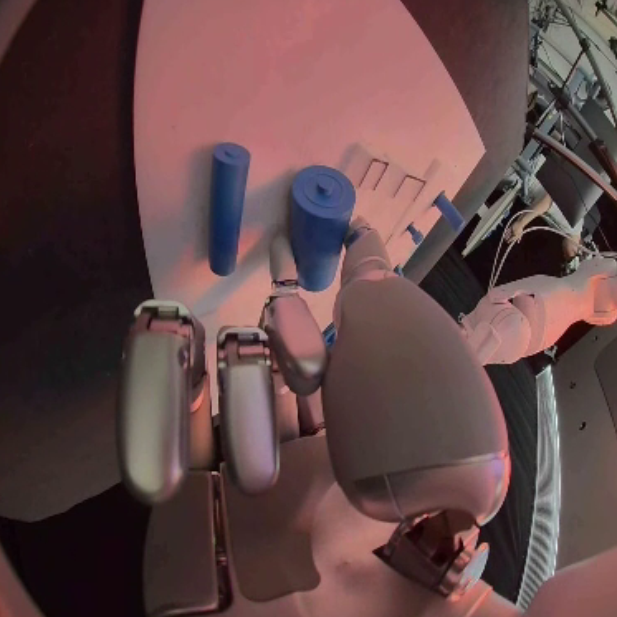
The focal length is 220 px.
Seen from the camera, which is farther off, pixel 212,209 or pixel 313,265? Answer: pixel 313,265
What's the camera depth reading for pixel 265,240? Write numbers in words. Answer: thirteen centimetres
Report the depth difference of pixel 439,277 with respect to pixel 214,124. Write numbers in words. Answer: one hundred sixty-one centimetres
